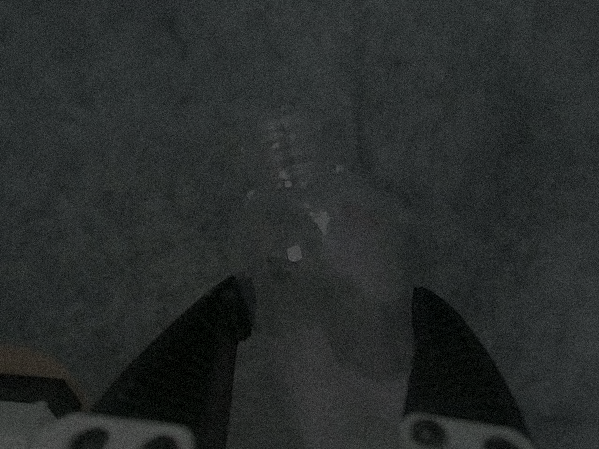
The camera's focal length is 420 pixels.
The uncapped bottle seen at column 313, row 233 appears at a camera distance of 12.0 centimetres.
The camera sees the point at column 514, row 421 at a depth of 8.0 centimetres.
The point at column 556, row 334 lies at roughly 15.4 centimetres from the camera.
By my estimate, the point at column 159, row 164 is 11.8 centimetres from the camera.
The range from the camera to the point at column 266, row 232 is 12.1 centimetres.
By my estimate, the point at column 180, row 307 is 13.3 centimetres from the camera.
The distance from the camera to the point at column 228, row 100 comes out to 11.4 centimetres.
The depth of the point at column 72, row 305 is 13.0 centimetres.
